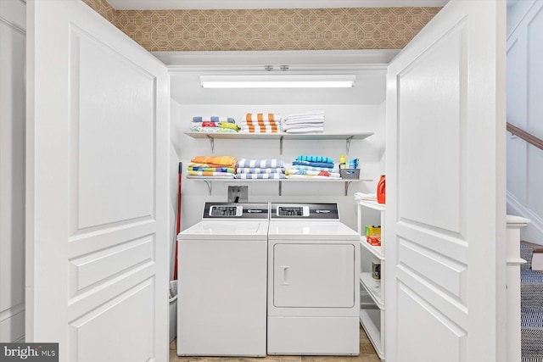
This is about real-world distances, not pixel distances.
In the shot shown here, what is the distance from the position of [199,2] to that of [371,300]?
9.59 ft

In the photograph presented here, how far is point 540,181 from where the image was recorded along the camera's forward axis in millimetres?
2393

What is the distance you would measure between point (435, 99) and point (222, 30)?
1.53 metres

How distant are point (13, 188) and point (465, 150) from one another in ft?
5.24

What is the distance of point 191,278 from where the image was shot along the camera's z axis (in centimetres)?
207

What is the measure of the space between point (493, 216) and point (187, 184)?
98.9 inches

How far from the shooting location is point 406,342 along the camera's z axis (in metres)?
1.52

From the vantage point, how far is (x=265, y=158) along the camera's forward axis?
115 inches

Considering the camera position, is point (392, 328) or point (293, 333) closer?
point (392, 328)

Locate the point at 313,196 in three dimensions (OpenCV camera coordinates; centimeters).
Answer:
(41, 15, 291)

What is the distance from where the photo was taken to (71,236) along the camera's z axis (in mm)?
1082

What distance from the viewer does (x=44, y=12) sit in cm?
96

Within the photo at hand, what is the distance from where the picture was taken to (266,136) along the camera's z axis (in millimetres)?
2789

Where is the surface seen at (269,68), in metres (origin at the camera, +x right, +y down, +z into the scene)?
(-0.01, -0.80, 2.07)

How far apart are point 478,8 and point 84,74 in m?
1.44

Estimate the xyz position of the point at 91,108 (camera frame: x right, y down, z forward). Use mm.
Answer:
(-718, -291, 1172)

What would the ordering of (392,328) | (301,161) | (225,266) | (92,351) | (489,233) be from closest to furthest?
(489,233), (92,351), (392,328), (225,266), (301,161)

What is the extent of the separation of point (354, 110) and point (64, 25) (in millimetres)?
2420

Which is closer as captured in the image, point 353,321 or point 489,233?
point 489,233

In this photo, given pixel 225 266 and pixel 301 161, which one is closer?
pixel 225 266

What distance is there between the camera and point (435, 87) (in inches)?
49.2

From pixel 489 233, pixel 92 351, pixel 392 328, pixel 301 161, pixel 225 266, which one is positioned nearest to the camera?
pixel 489 233

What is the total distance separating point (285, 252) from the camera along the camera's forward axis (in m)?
2.09
